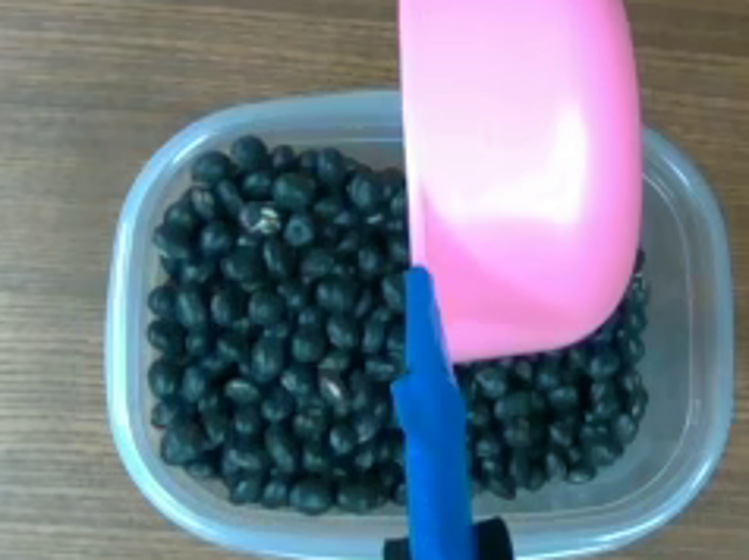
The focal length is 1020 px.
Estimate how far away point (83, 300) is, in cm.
32.7
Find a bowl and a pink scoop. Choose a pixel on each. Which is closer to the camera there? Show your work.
Bowl: at (574, 520), depth ≈ 26.1 cm
Pink scoop: at (517, 36), depth ≈ 13.7 cm
Compare the depths: 13.7 < 26.1
Answer: pink scoop
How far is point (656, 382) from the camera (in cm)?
29.7
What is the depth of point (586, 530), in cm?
25.9
